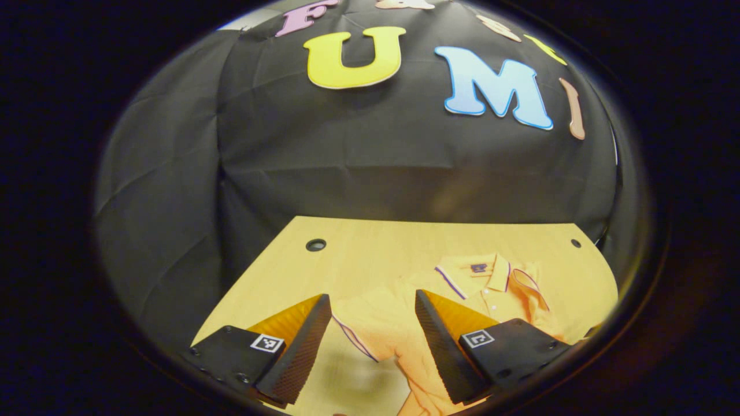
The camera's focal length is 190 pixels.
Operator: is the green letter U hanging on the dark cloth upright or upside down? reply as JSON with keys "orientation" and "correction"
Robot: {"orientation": "upright", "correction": "the letter U is yellow, not green"}
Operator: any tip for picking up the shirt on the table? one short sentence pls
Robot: Pinch a fold of the fabric gently and lift slowly so it doesn't snag or bunch up.
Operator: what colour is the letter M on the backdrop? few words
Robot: light blue
Operator: the depth at the point at (498, 253)? In inches, please. Round it.
Robot: 15 in.
